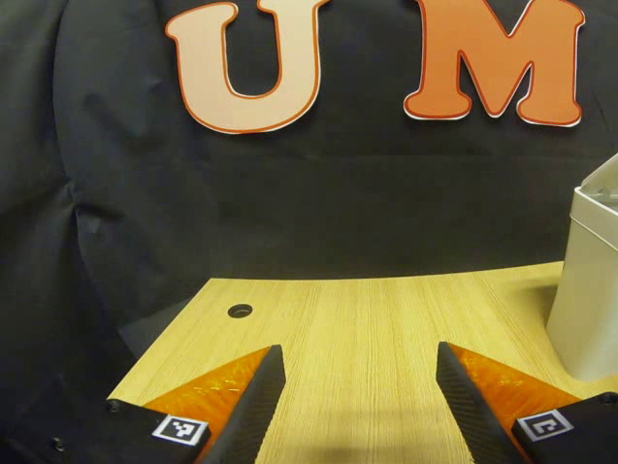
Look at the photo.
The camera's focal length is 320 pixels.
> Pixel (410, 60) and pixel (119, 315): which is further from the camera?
Pixel (119, 315).
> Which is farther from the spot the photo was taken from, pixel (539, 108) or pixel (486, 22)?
Pixel (539, 108).
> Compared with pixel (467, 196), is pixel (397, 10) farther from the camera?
Nope.
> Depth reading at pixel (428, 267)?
0.624 metres.
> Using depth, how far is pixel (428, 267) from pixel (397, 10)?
0.570 metres.
